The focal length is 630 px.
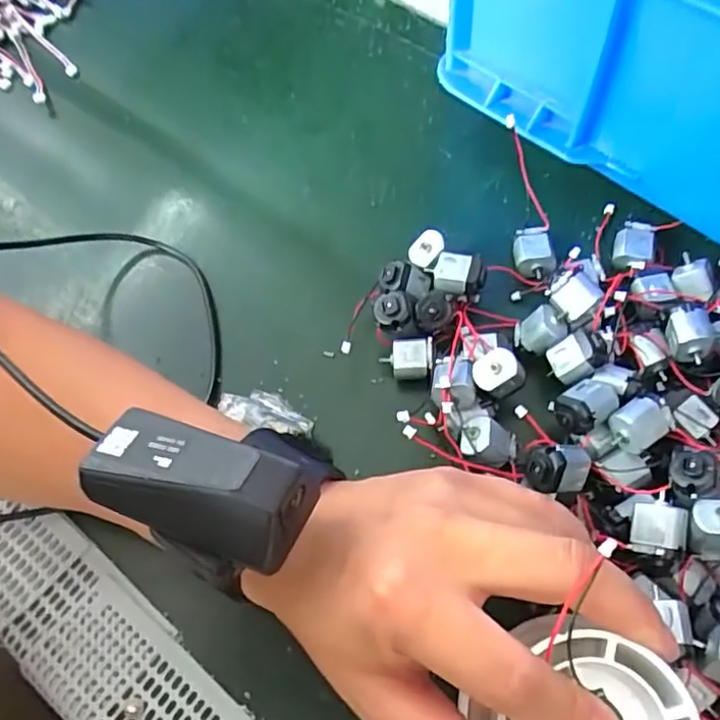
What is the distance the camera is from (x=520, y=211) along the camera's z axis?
0.338 m

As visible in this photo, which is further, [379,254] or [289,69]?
[289,69]

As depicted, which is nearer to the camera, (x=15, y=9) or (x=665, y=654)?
(x=665, y=654)

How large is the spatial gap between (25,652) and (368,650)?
0.578 feet

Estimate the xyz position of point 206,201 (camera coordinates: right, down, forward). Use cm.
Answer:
(-9.3, -9.5, 39.0)

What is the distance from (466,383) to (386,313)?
54 mm

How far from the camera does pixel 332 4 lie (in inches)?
17.34

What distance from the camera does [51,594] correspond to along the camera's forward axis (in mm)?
274

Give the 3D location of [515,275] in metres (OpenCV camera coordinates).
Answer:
(0.079, -0.042, 0.318)

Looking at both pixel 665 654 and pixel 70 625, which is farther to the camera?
pixel 70 625

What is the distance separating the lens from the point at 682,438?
0.854 ft

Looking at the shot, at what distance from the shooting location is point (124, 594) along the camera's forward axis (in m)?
0.272

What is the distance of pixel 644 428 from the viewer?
252 mm

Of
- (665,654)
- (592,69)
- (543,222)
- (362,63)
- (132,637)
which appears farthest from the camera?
(362,63)

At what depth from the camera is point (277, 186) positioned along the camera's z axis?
0.375 m

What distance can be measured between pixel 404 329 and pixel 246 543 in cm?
14.9

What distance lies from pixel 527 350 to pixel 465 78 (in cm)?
15.7

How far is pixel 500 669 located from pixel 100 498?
13.0 centimetres

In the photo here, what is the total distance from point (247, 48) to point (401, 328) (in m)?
0.243

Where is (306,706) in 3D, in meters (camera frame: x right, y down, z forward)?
(-0.022, 0.140, 0.244)

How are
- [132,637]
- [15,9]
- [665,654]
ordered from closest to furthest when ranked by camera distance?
[665,654] → [132,637] → [15,9]

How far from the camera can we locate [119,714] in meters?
0.247

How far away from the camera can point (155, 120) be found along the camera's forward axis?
41.0cm
